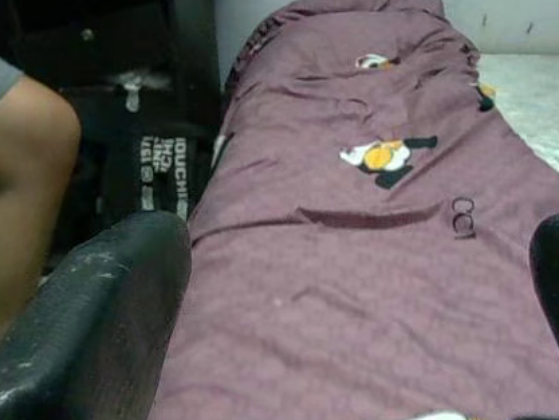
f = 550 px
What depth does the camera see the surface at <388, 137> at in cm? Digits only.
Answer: 73.2
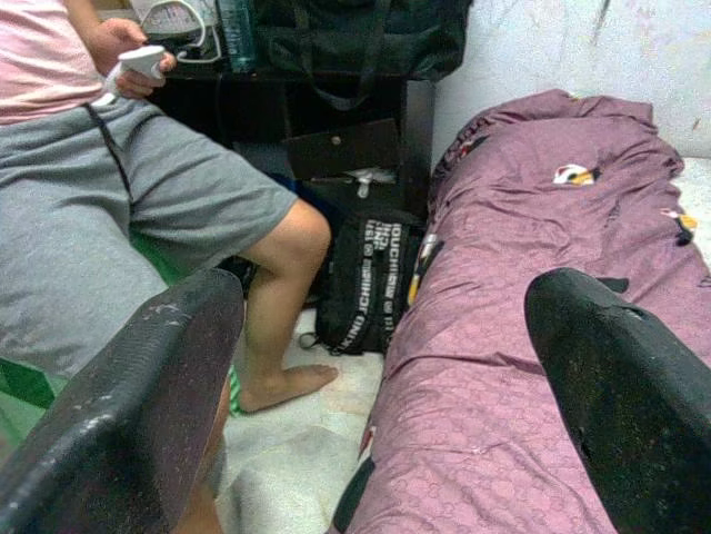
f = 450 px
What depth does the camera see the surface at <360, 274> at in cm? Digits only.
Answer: 111.3
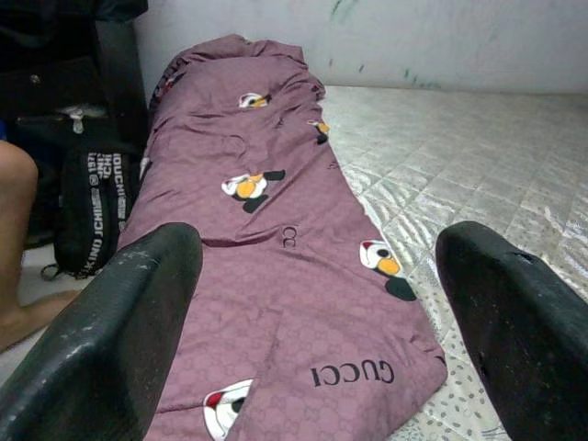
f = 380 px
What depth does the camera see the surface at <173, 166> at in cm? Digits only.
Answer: 79.4
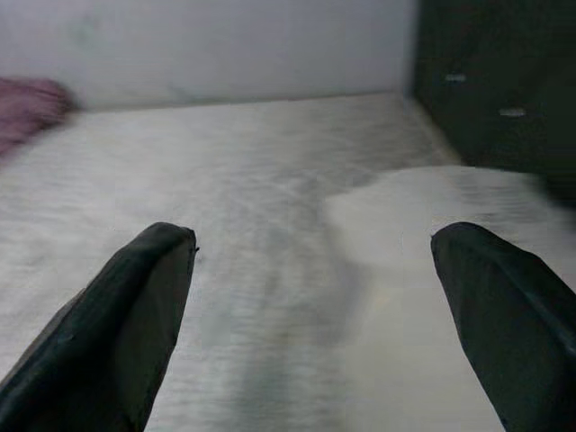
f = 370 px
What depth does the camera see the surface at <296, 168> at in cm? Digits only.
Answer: 88.0
